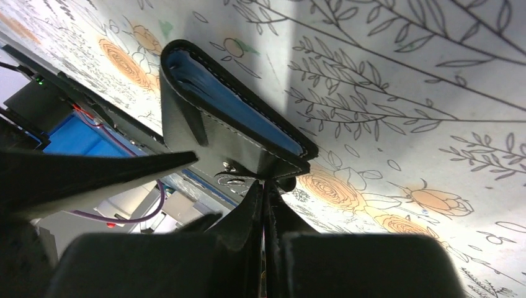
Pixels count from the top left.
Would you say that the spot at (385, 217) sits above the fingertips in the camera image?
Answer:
No.
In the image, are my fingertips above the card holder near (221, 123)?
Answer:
No.
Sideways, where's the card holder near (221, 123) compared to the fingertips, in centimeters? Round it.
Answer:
Should be 2 cm left.
